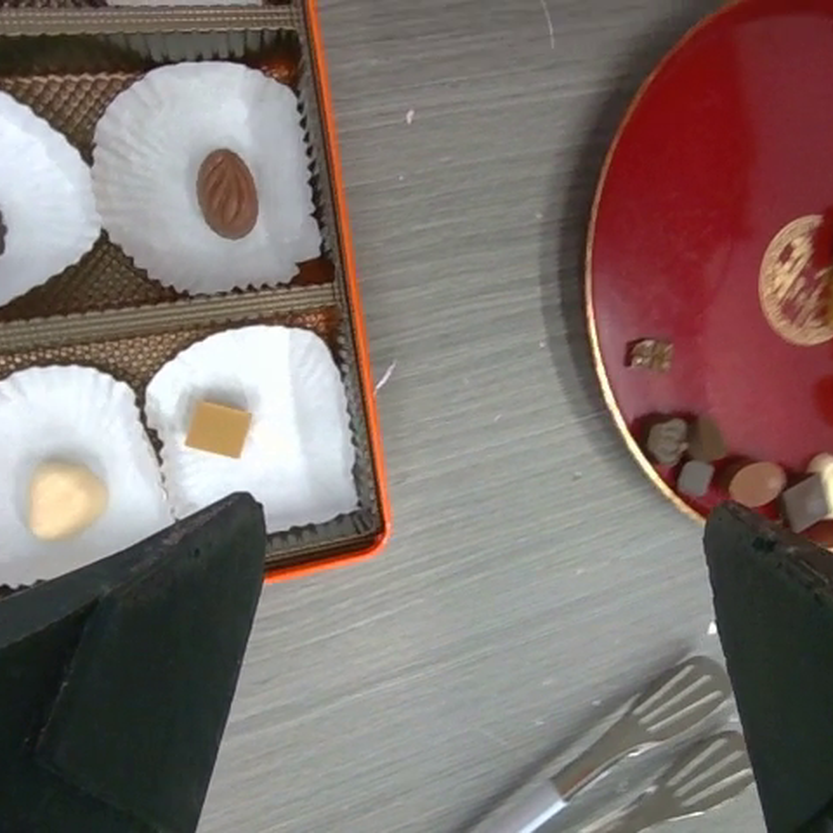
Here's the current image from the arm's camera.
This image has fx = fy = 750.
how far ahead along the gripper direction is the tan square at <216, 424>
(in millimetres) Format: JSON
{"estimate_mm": 120}
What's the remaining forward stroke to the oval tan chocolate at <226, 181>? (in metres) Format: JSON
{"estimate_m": 0.19}
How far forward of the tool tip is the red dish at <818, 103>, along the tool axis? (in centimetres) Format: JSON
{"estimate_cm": 31}
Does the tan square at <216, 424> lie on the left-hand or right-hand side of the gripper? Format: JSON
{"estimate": "left"}
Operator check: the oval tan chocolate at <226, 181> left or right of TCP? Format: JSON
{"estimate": "left"}
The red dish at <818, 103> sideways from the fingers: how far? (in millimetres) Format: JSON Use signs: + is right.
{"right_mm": 180}
